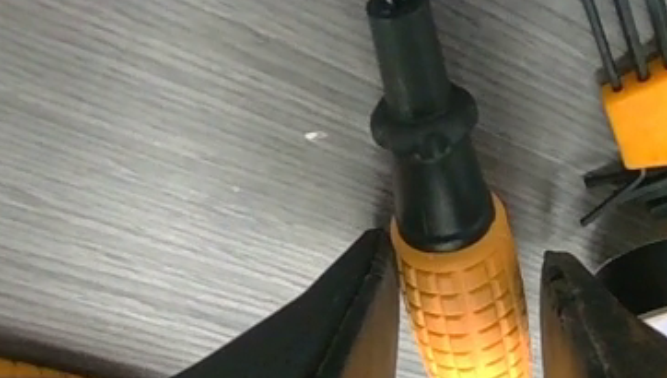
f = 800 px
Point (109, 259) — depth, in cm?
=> 15.9 centimeters
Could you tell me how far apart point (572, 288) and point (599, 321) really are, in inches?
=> 0.6 inches
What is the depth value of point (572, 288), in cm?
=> 11.1 centimeters
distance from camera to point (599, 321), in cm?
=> 9.7 centimeters
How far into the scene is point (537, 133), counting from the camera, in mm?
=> 132 millimeters
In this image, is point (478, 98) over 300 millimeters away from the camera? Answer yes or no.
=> no
